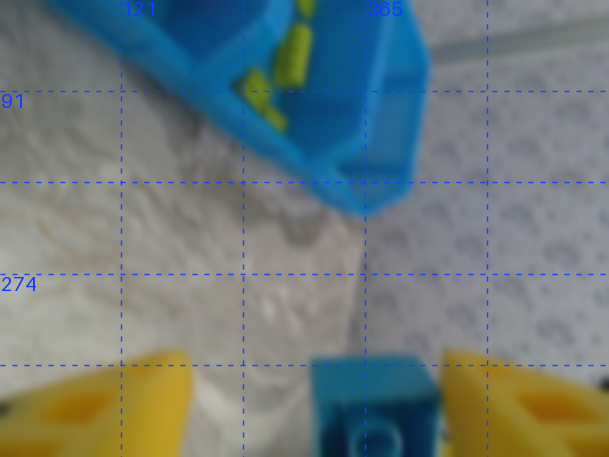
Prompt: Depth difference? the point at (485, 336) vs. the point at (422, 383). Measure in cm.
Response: 48.8 cm.

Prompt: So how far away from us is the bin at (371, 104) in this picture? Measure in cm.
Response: 37.6 cm.

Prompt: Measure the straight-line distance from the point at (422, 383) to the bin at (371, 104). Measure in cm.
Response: 32.7 cm.

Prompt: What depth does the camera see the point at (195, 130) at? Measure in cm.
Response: 33.6 cm.

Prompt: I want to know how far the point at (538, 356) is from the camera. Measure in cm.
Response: 54.1 cm.

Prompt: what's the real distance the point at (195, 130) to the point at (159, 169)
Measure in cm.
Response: 5.2 cm.

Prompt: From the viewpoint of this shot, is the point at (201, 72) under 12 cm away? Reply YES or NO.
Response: NO.

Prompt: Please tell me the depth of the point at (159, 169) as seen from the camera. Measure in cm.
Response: 30.9 cm.

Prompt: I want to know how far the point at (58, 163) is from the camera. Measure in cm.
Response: 24.6 cm.

